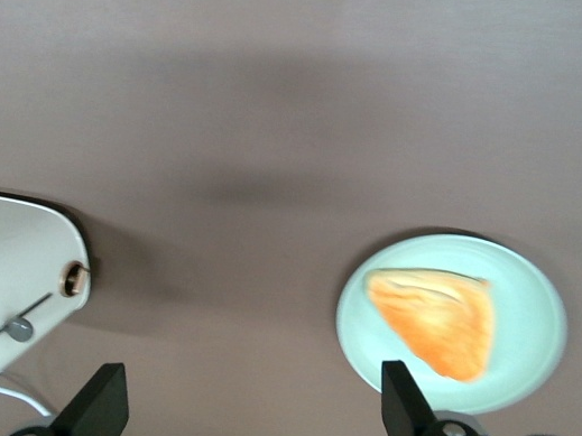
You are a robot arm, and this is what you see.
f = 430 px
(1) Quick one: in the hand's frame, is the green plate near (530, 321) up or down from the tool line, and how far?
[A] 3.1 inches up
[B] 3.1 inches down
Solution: B
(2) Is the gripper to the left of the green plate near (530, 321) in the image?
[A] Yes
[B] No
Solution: A
